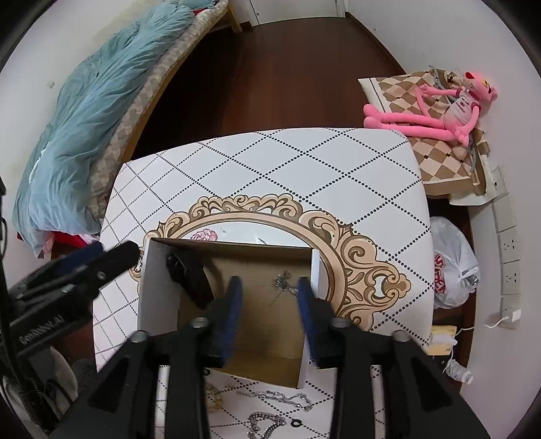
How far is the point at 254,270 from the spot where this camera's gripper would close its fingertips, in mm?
109

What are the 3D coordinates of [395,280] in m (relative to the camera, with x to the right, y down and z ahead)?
(0.140, 0.057, 0.196)

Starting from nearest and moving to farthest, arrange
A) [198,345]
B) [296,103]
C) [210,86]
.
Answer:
1. [198,345]
2. [296,103]
3. [210,86]

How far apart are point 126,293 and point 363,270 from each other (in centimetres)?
35.8

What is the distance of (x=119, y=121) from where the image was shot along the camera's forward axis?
0.45 m

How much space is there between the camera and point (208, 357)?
0.205 feet

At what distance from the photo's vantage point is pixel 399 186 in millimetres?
220

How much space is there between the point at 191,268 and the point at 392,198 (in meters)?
0.25

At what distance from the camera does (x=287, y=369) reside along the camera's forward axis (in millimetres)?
165

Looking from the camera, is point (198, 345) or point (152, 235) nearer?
point (198, 345)

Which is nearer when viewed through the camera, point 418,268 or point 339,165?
point 418,268

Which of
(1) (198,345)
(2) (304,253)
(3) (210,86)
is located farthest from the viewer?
(3) (210,86)

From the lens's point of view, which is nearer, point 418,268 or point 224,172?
point 418,268

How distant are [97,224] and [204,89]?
3.694 feet

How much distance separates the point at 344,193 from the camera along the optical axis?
0.776 ft

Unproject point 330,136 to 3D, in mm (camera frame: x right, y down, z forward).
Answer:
(85, -129, 261)

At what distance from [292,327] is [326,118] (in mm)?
884

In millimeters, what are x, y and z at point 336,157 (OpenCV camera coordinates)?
(88, -95, 251)

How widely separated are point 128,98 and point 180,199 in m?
0.51

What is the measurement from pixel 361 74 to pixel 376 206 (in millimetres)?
1133

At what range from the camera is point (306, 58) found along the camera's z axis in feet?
3.19

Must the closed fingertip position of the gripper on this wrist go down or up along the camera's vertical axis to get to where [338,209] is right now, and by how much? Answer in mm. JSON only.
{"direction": "up", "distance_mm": 60}

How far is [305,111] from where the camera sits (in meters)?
0.85

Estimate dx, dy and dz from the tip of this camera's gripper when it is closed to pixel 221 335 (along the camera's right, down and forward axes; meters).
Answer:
(-0.020, 0.005, -0.057)

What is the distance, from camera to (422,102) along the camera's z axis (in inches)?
17.40

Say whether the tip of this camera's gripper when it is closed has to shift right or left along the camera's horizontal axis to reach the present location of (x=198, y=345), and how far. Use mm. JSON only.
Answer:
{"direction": "left", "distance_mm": 27}

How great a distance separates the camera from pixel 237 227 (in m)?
0.26
